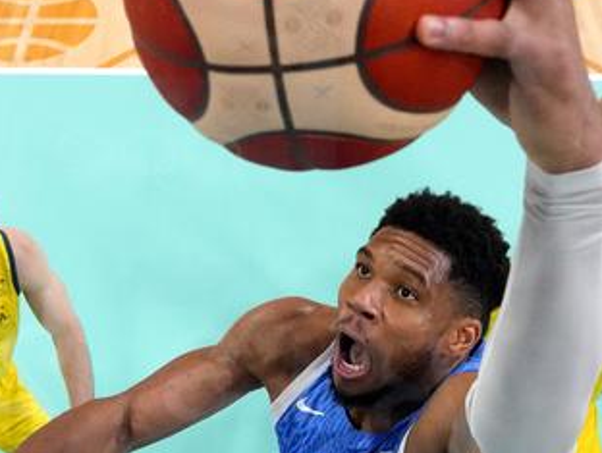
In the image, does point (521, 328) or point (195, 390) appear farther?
point (195, 390)

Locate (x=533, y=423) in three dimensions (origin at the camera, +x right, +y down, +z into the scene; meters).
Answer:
(0.28, 0.24, 1.17)

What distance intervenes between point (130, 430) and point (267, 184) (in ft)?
8.68

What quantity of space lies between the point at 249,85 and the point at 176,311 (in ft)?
9.28

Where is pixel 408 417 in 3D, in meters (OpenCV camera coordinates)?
(0.20, 0.36, 1.86)

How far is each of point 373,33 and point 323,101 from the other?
4.6 inches

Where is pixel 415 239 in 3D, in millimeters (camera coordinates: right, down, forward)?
(221, 26, 1900)

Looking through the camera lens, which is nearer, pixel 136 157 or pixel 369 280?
pixel 369 280

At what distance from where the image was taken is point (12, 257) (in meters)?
2.92

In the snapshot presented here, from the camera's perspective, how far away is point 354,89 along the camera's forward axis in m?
1.23

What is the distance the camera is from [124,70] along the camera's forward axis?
5.43m

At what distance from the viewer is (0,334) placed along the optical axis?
290 cm

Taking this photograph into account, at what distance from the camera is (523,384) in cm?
115

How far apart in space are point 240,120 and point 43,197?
343 cm

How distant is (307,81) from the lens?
1.23 meters

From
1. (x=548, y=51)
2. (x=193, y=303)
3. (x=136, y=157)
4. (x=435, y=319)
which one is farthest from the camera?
(x=136, y=157)

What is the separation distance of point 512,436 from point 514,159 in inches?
143

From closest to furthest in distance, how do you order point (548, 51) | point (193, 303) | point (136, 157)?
point (548, 51), point (193, 303), point (136, 157)

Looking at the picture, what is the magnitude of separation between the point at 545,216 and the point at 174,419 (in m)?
1.19

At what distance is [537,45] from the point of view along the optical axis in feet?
3.31

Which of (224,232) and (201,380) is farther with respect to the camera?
(224,232)

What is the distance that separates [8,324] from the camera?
2.92 meters

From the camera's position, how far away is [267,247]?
4.28m
